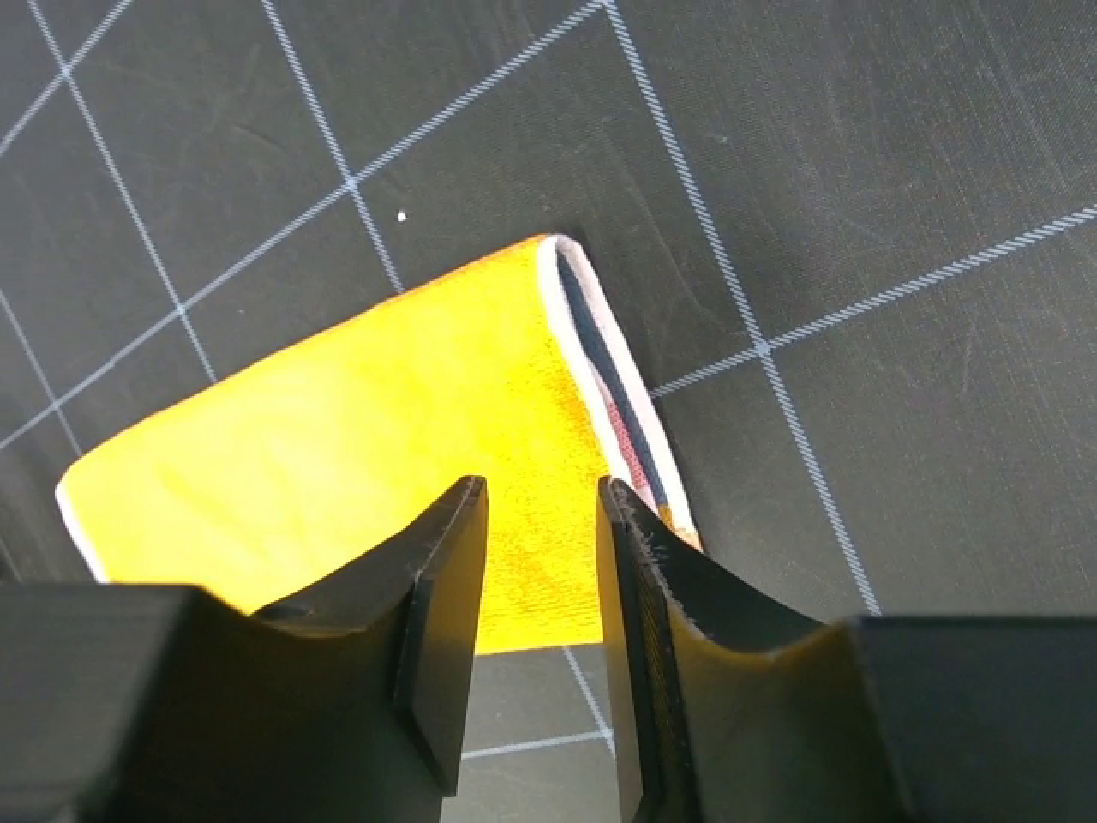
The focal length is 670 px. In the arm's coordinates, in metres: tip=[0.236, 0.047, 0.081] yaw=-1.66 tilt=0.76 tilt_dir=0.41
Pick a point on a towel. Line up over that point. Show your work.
Towel: at (497, 372)
Going straight down, the gripper lands at: (618, 436)
Offset right in the image ≈ -0.038 m
Offset up in the image ≈ 0.017 m
Image right, in the arm's axes = (cos(yaw), sin(yaw)) = (cos(-1.66), sin(-1.66)) = (-0.089, -0.996)
Image up, in the arm's axes = (-sin(yaw), cos(yaw)) = (0.996, -0.089)
Move = offset right × image right + offset up × image up = -0.038 × (-0.089, -0.996) + 0.017 × (0.996, -0.089) = (0.020, 0.036) m
New position = tip + move = (0.236, 0.047) + (0.020, 0.036) = (0.256, 0.083) m
Length of the move = √(0.020² + 0.036²) = 0.041 m
Already lined up (within 0.02 m)? 0.041 ≥ 0.02, so no
